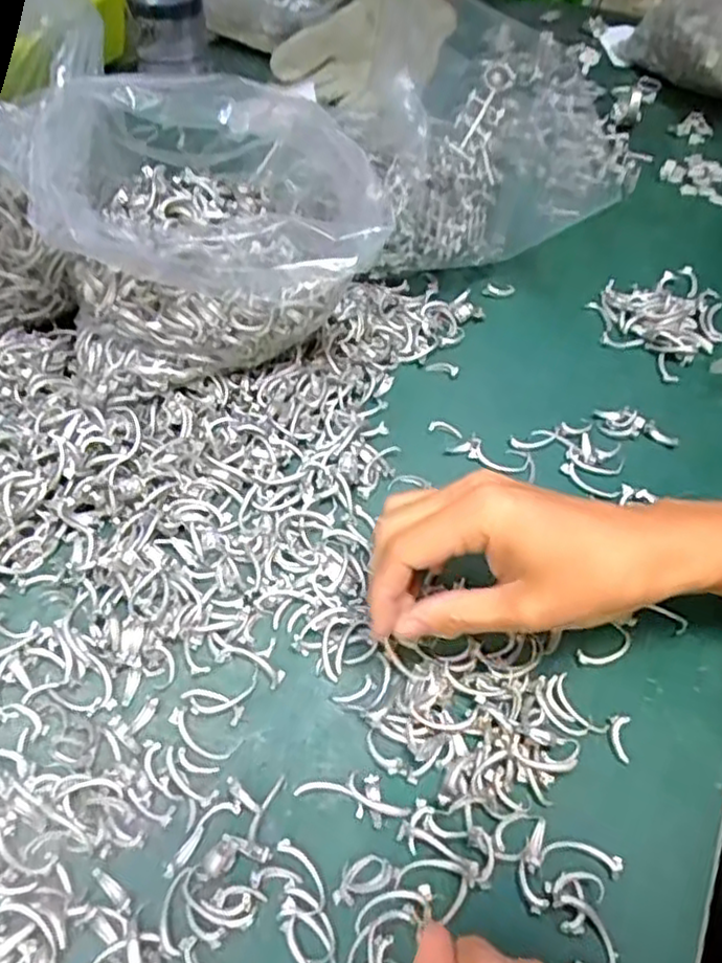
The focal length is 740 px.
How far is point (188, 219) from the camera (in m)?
0.344
